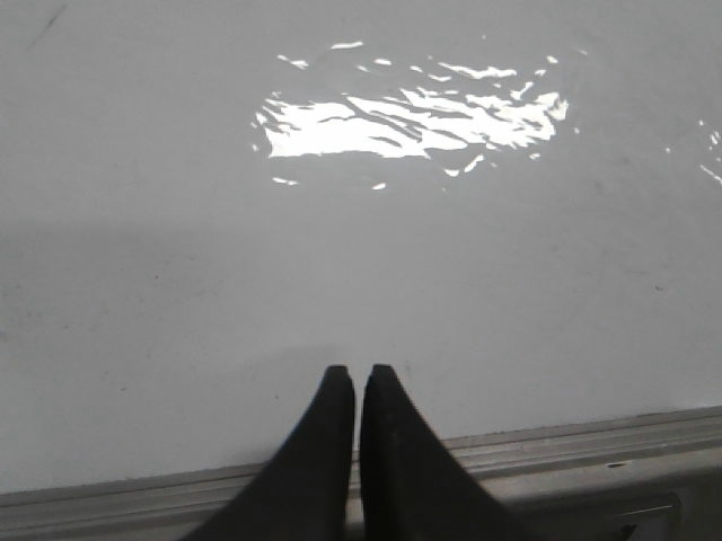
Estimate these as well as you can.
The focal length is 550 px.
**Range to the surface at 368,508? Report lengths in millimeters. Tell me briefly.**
From the lens, the surface at 368,508 is about 98 millimeters away.

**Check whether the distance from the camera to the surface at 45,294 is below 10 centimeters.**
No

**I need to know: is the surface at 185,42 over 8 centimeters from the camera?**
Yes

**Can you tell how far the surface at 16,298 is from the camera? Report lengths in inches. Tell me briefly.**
The range from the camera to the surface at 16,298 is 6.0 inches.

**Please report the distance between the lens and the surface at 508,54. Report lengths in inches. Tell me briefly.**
Along the camera's viewing axis, the surface at 508,54 is 7.7 inches out.

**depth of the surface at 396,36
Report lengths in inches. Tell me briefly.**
The surface at 396,36 has a depth from the camera of 7.4 inches.

